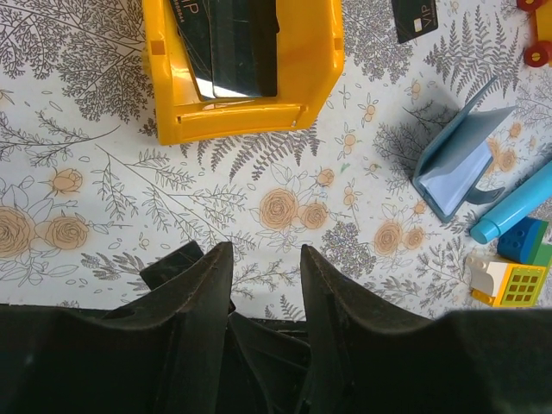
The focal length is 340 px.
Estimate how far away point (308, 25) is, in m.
0.229
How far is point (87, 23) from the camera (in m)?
0.225
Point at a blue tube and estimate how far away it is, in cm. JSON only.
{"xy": [536, 190], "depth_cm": 43.1}
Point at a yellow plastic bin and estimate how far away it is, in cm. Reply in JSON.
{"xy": [311, 23], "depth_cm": 22.6}
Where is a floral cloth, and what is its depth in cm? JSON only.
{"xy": [98, 200], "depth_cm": 25.5}
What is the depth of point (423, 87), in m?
0.351
